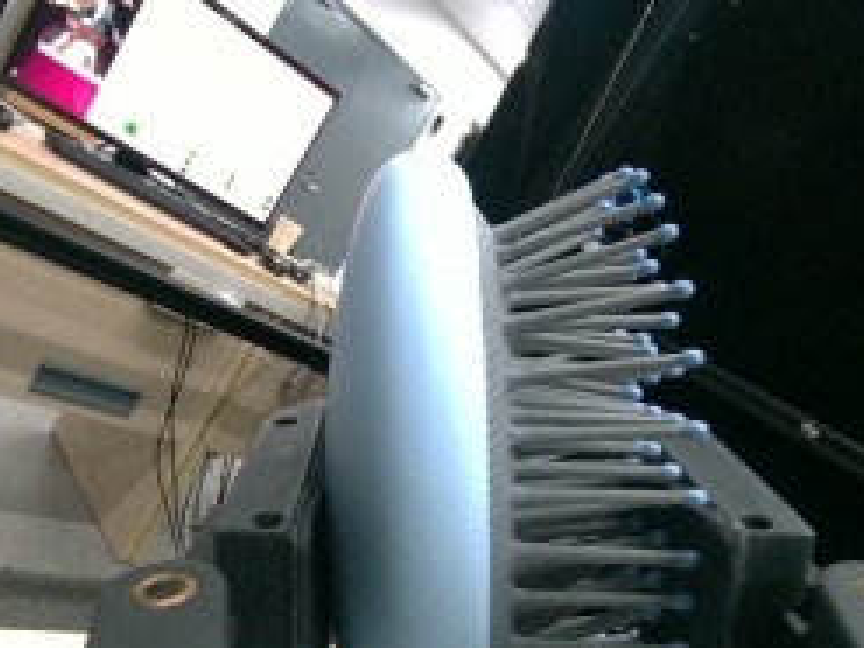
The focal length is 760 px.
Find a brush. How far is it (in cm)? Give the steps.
Position in the image: (505, 481)
Opposite edges: (330, 497), (708, 497)
Size in the image = 708 − 330 = 378 px
True size ≈ 4.2 cm
Depth = focal length × true size / size in the image = 760 × 4.2 / 378 = 8.4 cm
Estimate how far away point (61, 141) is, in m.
1.395
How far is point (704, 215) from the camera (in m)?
1.340
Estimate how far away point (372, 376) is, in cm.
8.4
